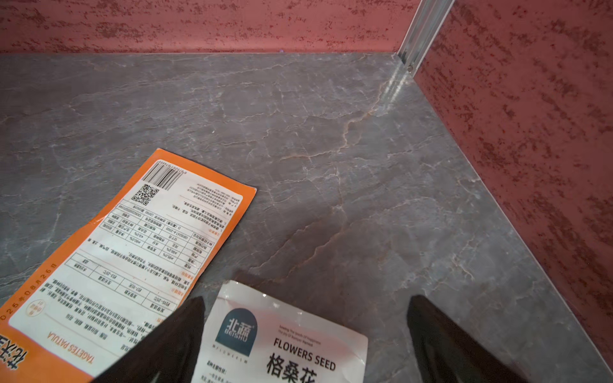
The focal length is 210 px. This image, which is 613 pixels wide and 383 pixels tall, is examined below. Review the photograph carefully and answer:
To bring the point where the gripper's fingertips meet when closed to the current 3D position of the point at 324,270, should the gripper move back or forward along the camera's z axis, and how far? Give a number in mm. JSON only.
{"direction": "forward", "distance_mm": 85}

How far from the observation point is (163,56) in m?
0.30

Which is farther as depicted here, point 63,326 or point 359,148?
point 359,148

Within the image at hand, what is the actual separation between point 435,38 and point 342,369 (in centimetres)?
43.6

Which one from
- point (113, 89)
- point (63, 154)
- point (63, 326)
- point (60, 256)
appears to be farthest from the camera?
point (113, 89)

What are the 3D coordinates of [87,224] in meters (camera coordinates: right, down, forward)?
(-0.176, 0.028, 0.175)

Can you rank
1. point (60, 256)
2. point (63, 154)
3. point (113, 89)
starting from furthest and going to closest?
1. point (113, 89)
2. point (63, 154)
3. point (60, 256)

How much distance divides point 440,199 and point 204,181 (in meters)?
0.24

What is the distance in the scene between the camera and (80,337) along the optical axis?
0.14 m

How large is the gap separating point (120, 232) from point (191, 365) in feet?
0.46

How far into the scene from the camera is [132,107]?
24.7cm

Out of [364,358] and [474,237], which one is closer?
[364,358]

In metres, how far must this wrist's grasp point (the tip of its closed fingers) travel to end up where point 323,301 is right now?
0.08

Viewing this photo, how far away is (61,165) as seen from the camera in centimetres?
20.1

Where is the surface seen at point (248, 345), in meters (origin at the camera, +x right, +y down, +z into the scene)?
(-0.038, 0.101, 0.148)

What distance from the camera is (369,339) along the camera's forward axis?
0.16 metres

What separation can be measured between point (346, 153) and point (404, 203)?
0.08 metres

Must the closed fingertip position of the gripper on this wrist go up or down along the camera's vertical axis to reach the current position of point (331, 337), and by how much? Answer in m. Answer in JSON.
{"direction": "down", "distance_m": 0.050}

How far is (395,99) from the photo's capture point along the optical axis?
0.31 m

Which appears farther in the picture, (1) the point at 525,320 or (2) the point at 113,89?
(2) the point at 113,89

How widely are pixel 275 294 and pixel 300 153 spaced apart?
136 mm

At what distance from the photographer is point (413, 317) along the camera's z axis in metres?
0.09

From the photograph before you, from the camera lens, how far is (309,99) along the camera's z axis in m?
0.29

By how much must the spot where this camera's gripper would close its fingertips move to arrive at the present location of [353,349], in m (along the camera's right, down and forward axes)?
(0.036, 0.057, 0.059)

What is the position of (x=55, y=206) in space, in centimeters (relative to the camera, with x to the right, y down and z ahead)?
(-21.1, 1.4, 18.2)

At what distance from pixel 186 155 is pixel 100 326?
142mm

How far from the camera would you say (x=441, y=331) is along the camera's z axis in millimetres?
73
